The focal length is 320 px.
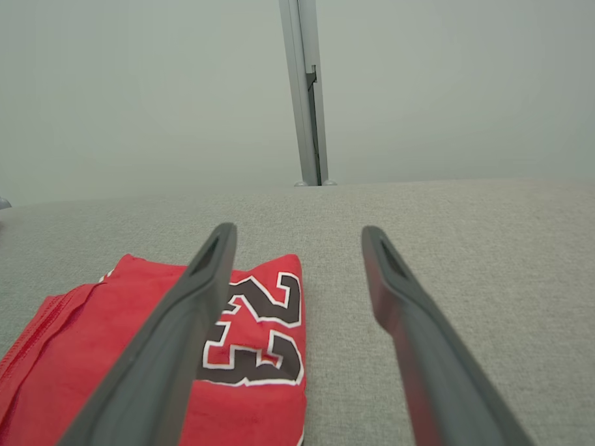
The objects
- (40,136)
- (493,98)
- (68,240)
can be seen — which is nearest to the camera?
(68,240)

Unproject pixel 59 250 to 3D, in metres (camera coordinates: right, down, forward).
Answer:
(-0.284, 0.033, 0.378)

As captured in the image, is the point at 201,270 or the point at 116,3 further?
the point at 116,3

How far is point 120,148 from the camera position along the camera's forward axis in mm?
811

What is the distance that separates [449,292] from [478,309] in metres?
0.024

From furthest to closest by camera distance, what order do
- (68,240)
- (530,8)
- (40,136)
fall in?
(40,136), (530,8), (68,240)

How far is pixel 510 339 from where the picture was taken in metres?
0.208

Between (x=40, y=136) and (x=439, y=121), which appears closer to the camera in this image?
(x=439, y=121)

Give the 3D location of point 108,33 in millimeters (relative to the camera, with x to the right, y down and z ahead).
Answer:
(-406, -407, 666)

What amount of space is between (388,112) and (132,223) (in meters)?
0.523

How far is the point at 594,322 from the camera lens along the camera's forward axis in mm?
210

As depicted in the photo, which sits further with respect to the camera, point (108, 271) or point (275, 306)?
point (108, 271)

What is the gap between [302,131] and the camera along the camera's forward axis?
710 mm

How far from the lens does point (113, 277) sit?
0.960 feet

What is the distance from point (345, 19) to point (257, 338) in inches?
23.77

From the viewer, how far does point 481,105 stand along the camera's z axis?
61.4cm

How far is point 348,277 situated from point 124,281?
193mm

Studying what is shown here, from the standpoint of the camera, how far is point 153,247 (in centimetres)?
35.5

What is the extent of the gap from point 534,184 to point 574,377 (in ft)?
0.967

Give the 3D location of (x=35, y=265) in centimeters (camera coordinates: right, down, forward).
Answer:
(-29.7, 4.9, 35.7)

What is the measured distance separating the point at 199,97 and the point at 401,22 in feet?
1.449

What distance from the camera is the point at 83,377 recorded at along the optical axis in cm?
18.8

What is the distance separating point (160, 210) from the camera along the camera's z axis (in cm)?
45.1
